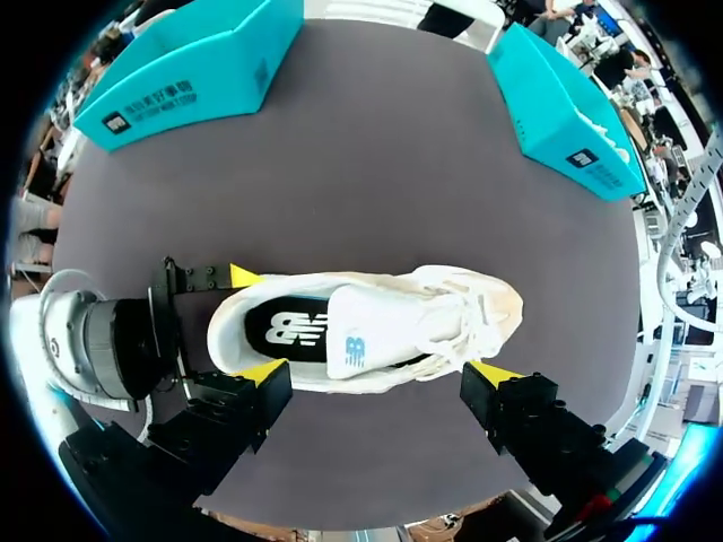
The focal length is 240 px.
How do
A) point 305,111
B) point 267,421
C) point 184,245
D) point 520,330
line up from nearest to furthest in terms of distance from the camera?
point 267,421
point 184,245
point 305,111
point 520,330

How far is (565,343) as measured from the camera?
308 mm

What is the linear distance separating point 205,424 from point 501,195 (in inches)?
14.47

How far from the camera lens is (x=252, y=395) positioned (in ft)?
0.230

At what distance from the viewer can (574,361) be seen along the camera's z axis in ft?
1.029

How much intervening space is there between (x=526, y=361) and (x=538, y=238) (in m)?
0.186

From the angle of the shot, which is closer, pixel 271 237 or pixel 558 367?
pixel 271 237

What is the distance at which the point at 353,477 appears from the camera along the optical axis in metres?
0.232

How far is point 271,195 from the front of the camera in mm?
234

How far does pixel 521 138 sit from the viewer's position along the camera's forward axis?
0.299 m

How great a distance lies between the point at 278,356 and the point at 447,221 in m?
0.234

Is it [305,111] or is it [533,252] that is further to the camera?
[533,252]

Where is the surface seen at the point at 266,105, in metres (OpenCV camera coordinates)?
(-0.153, -0.235, 0.234)

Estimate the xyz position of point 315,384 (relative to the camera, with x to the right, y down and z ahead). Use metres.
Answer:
(-0.046, 0.079, 0.160)

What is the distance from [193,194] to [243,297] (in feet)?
0.645

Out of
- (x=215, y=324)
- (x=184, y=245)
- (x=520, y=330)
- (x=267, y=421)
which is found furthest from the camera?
(x=520, y=330)

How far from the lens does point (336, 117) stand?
252 millimetres

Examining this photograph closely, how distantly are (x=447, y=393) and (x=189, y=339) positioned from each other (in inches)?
12.56

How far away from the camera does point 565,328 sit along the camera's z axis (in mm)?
308

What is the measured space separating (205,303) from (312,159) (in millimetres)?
204

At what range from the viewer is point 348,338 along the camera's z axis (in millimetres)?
161

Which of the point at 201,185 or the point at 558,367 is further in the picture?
the point at 558,367

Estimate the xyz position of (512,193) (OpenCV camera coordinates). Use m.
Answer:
(0.198, -0.124, 0.296)
